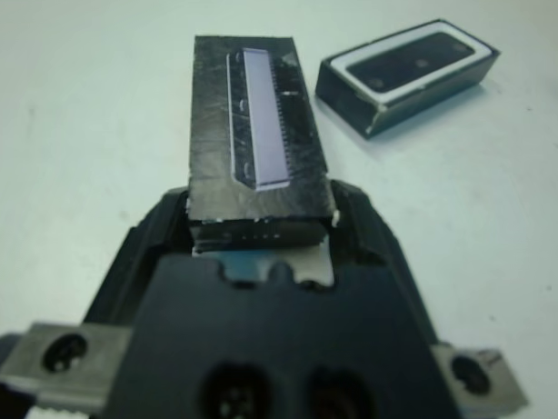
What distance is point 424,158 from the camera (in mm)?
149

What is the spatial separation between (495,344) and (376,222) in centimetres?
7.3

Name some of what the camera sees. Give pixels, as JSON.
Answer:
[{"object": "lid", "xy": [256, 129]}]

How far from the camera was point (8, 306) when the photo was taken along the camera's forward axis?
0.095 metres

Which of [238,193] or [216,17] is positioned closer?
[238,193]

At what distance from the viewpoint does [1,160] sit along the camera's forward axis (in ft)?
0.423

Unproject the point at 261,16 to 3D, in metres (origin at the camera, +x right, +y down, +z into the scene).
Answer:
(-0.014, -0.155, 0.216)

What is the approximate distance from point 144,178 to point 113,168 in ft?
0.060

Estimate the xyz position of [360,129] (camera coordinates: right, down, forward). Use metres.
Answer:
(0.045, -0.044, 0.153)

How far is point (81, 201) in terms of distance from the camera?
12.1cm

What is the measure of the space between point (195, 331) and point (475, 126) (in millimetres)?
190

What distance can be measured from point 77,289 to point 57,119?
10.7 cm

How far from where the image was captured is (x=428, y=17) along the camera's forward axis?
23.2 cm

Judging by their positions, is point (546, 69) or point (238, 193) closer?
point (238, 193)

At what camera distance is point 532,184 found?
14.6 cm

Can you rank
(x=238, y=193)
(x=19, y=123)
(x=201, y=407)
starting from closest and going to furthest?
(x=201, y=407), (x=238, y=193), (x=19, y=123)

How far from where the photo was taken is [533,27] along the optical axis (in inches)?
9.52

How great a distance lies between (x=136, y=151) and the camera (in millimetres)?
138
